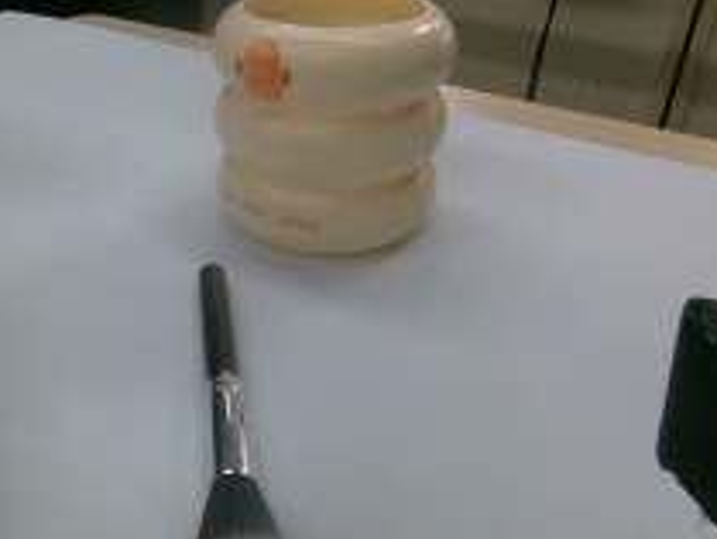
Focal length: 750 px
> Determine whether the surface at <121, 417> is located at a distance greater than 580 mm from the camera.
No
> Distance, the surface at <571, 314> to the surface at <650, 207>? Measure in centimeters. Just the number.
11.3
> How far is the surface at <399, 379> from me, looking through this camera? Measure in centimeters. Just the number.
26.7
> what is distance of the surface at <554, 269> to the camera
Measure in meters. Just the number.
0.338
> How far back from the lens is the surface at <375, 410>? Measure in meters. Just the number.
0.253
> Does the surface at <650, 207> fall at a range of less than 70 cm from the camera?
Yes
